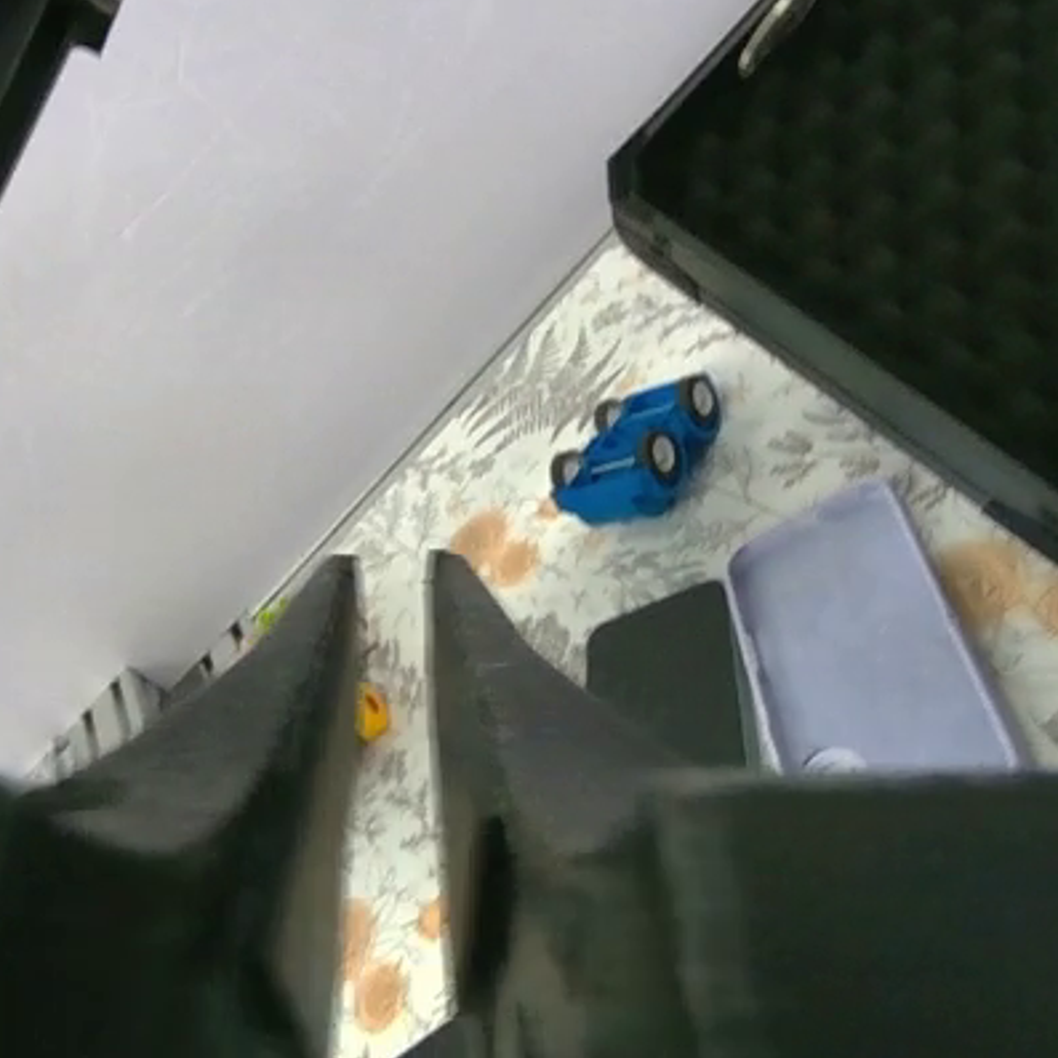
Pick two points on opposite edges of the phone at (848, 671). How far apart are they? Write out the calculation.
Actual span ≈ 7.7 cm
Opposite edges: (761, 715), (954, 618)
Span in the image = sqrt((954 - 761)^2 + (715 - 618)^2) = 216 px
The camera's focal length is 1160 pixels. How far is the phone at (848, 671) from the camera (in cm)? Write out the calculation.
Distance = focal length * actual span / span in the image = 1160 * 7.7 / 216 = 41.4 cm
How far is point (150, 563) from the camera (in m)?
0.823
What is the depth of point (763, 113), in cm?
39.9
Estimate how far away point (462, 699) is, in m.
0.098
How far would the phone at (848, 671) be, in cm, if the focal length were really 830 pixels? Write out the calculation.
Distance = focal length * actual span / span in the image = 830 * 7.7 / 216 = 29.6 cm
